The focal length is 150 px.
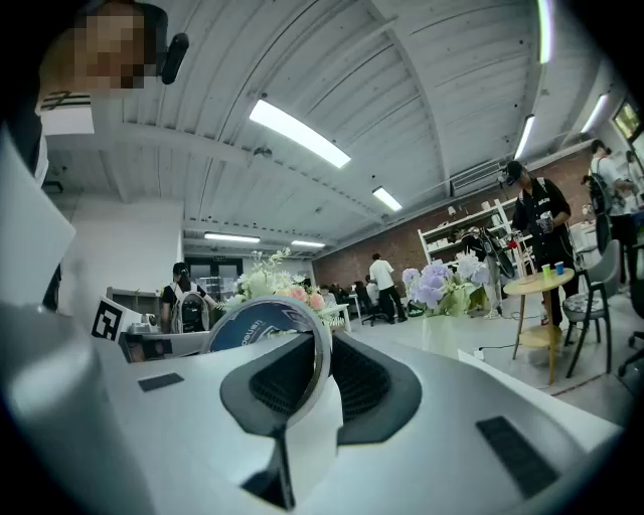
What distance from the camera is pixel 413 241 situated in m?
3.84

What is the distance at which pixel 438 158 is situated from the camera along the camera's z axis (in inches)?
84.40

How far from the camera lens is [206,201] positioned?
2.23m

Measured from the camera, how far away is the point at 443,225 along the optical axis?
296.2cm

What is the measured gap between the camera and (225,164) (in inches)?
65.62

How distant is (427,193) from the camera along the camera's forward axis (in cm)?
324.7

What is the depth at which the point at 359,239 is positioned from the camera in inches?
192.18

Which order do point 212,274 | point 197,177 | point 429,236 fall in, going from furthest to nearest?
1. point 212,274
2. point 429,236
3. point 197,177

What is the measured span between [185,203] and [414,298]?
333.3 centimetres

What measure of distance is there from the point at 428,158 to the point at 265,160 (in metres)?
2.76

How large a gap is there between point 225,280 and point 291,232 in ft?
8.56

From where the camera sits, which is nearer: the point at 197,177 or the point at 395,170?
the point at 197,177

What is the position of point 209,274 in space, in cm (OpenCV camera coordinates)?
(-354.4, 51.3, 412.6)

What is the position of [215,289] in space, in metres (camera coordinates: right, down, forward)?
(-3.357, 0.986, 4.159)

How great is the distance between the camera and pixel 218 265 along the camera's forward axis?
430.7 centimetres

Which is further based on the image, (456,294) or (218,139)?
(218,139)

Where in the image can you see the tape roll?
(264, 327)

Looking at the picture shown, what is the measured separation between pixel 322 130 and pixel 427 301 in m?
2.11
